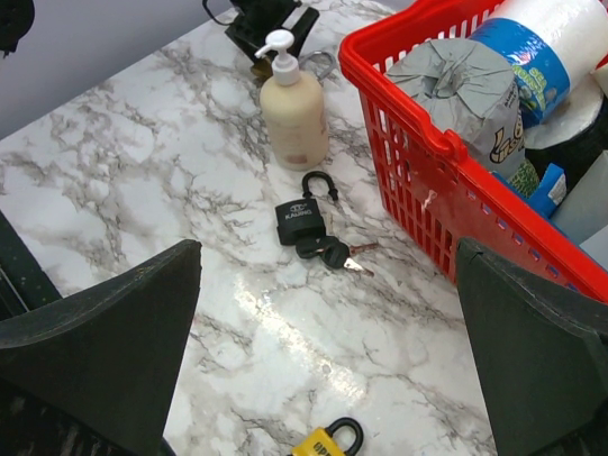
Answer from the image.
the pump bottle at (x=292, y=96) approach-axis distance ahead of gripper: 33 cm
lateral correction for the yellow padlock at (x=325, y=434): left
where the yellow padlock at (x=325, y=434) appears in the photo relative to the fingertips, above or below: below
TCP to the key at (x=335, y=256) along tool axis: 19 cm
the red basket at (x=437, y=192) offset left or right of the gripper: 9 cm to the right
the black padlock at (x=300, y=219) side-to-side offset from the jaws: 4 cm to the left
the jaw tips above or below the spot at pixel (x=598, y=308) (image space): above
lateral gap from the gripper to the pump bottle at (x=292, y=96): 5 cm to the left
